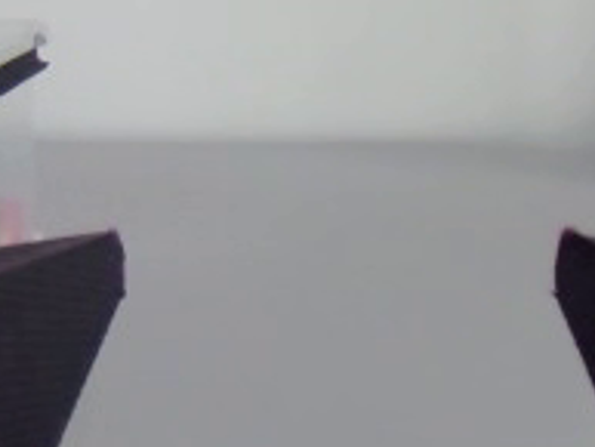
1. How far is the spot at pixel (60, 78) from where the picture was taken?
It's about 0.803 meters away.
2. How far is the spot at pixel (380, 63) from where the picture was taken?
It's about 0.786 meters away.
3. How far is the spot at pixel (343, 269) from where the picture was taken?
It's about 0.533 meters away.
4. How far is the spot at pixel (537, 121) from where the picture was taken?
It's about 0.812 meters away.
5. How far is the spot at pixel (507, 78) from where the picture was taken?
It's about 0.790 meters away.
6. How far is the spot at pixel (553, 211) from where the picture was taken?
It's about 0.615 meters away.
